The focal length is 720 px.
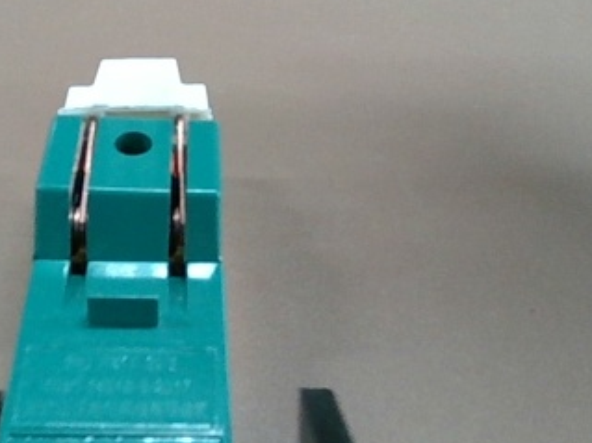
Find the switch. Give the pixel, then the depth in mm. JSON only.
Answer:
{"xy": [125, 317], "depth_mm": 145}

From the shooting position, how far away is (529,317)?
0.21m

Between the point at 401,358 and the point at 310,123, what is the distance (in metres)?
0.10

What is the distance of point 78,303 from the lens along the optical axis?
0.483 ft

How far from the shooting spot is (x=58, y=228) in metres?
0.15

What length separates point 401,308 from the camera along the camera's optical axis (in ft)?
0.66

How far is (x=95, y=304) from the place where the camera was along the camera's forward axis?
14.3 centimetres

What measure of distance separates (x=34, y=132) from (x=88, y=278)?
9.9cm

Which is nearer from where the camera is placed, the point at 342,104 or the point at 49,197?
the point at 49,197

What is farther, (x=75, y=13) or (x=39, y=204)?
(x=75, y=13)

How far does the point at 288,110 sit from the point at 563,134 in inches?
3.90

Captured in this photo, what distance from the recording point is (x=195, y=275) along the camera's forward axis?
0.516ft

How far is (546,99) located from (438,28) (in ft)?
0.19

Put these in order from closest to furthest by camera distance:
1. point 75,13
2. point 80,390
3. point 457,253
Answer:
1. point 80,390
2. point 457,253
3. point 75,13

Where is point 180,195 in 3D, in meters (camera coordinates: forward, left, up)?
(0.157, 0.026, 0.006)

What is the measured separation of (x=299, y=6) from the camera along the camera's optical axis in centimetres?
31.3

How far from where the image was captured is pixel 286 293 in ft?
0.65

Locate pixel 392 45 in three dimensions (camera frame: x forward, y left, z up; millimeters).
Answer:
(299, -39, 73)
